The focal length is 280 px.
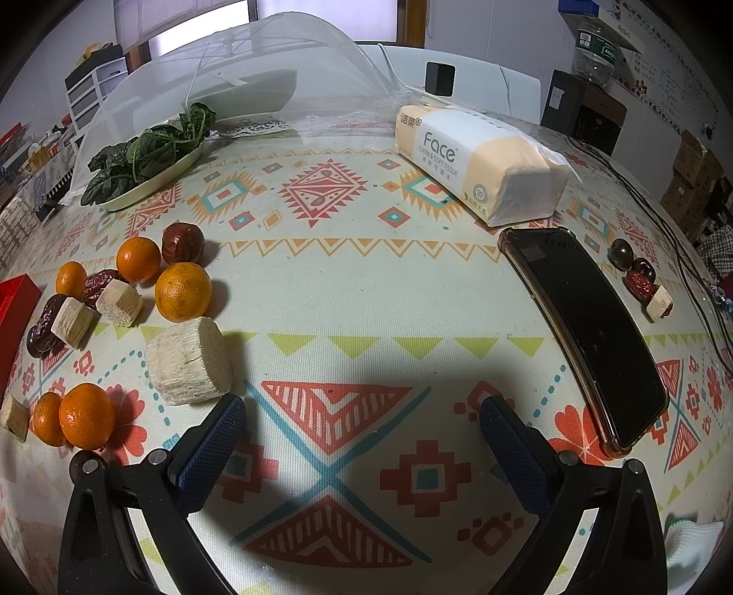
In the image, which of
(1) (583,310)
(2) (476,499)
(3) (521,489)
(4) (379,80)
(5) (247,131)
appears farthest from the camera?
(5) (247,131)

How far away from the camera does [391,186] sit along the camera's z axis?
213mm

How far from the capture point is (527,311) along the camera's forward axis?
143 mm

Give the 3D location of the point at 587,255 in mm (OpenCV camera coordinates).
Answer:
(167, -45, 156)

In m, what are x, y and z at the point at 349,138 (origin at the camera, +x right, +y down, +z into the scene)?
(-0.015, -0.208, 0.282)

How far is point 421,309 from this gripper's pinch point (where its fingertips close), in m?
0.05

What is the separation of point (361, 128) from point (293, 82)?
0.13 meters

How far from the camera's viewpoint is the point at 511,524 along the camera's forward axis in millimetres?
81

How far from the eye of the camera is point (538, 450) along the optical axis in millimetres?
67

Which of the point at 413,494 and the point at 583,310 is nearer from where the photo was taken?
the point at 413,494

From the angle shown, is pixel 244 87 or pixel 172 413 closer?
pixel 172 413

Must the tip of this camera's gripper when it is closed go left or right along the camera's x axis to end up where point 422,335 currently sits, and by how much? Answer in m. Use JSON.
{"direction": "right", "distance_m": 0.028}

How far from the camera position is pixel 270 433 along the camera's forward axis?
108 mm

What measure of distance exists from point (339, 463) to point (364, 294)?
8.6 centimetres

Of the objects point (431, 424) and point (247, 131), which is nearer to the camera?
point (431, 424)

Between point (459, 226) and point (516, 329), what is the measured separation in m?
0.09

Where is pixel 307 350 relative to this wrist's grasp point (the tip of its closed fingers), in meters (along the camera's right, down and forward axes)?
(-0.027, -0.020, 0.001)

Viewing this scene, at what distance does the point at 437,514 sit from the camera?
8.8 centimetres

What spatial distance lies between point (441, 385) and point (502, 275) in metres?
0.09

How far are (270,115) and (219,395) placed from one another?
351mm

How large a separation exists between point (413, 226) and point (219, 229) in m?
0.14

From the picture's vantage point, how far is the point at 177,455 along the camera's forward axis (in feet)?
0.21

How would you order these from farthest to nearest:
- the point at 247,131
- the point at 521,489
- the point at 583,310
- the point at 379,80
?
the point at 247,131, the point at 379,80, the point at 583,310, the point at 521,489

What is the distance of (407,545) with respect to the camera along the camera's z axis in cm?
8.1

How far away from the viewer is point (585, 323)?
0.12 metres

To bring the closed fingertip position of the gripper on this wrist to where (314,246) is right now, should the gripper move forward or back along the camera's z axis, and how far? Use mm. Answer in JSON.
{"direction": "forward", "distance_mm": 42}

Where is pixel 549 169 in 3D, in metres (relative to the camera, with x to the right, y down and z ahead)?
(0.132, -0.104, 0.146)
